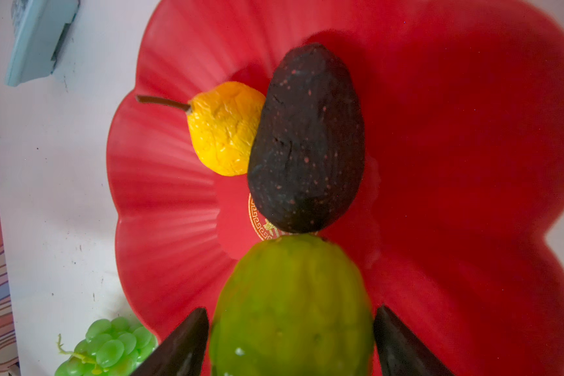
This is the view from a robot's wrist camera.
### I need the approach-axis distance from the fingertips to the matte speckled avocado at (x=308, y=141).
about 0.028 m

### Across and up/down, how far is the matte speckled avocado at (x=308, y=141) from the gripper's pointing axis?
0.008 m to the right; 0.065 m up

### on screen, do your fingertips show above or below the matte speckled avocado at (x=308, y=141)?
below

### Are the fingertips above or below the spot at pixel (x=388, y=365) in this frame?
above

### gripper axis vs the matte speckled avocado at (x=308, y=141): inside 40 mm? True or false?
false

